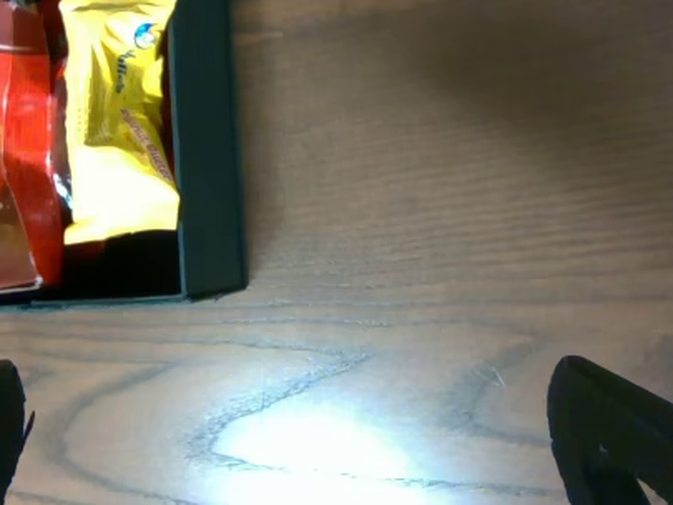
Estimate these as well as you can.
Input: The yellow packet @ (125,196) right of the gripper?
Output: No.
Input: What is the forward (approach-axis) distance from the jaw tips to the yellow packet? Give it in centimetres. Digits only.
Output: 13.2
